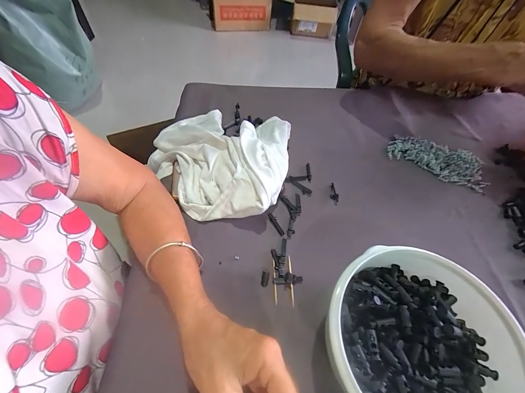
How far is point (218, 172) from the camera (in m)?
0.357
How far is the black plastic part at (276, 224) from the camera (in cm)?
34.4
